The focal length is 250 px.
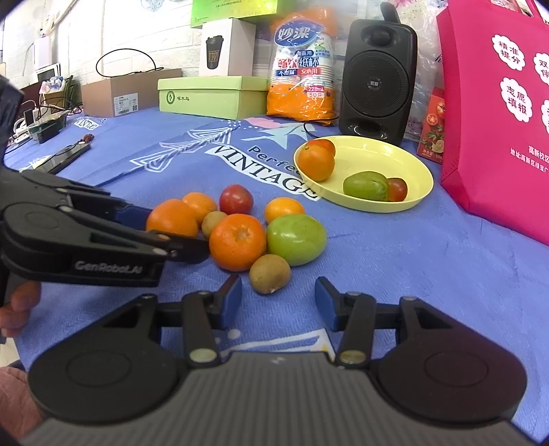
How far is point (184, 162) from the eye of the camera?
1.133ft

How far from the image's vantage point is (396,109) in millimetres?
400

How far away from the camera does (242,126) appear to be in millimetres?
497

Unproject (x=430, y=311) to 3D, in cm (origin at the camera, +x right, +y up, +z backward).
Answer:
(5.5, -3.2, -7.4)

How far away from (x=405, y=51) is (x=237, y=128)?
36.1 centimetres

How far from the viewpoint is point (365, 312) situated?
0.08 metres

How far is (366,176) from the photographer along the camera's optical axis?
10.63 inches

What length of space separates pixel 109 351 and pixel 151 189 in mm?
271

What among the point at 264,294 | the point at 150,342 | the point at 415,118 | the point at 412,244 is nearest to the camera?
the point at 150,342

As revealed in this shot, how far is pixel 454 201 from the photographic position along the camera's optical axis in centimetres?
30.0

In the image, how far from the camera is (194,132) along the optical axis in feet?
1.47

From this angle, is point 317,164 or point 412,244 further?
point 317,164

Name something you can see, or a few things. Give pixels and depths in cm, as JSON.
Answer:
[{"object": "dark phone-like slab", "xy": [65, 158], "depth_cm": 37.7}, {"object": "cardboard box", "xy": [130, 91], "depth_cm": 64.0}, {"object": "kiwi", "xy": [269, 274], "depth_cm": 16.5}]

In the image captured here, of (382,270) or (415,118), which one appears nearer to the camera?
(382,270)

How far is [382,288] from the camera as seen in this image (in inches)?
7.32

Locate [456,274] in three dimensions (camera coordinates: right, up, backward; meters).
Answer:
(0.172, -0.053, -0.194)

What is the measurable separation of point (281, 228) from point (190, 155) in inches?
9.49

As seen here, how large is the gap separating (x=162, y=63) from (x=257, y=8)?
0.55 metres
